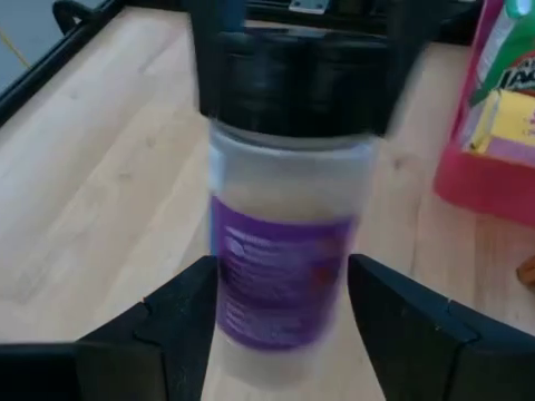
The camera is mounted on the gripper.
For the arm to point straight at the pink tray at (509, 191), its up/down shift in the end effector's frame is 3.1 centimetres down.
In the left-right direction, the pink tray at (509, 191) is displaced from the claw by 19.5 centimetres right.
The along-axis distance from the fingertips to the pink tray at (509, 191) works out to 17.1 centimetres.
